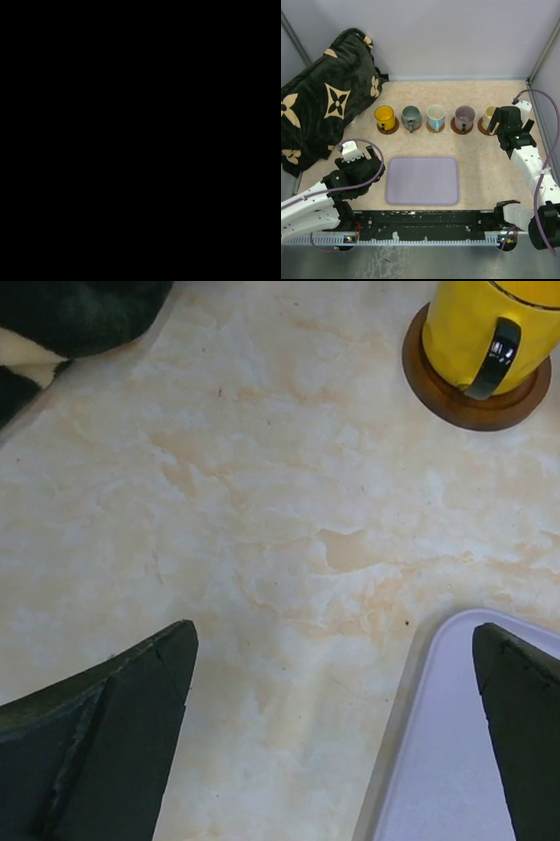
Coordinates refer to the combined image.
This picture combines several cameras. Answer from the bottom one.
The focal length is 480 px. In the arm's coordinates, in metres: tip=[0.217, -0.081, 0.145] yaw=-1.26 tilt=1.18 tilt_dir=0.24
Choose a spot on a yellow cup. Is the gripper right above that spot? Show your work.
Yellow cup: at (485, 331)
Where the gripper would land: (299, 675)
Gap right in the image: about 0.094 m
Gap up in the image: about 0.185 m
Image right, in the arm's axes = (cos(yaw), sin(yaw)) = (cos(-1.26), sin(-1.26)) = (0.306, -0.952)
Image up, in the arm's axes = (-sin(yaw), cos(yaw)) = (0.952, 0.306)
Move = gap right * image right + gap up * image up = 0.094 * (0.306, -0.952) + 0.185 * (0.952, 0.306) = (0.205, -0.033) m
Target = tip + move = (0.217, -0.081) + (0.205, -0.033) = (0.422, -0.114) m
Distance to move = sqrt(0.205^2 + (-0.033)^2) = 0.208 m
Lined up (within 0.02 m)? 0.208 >= 0.02, so no
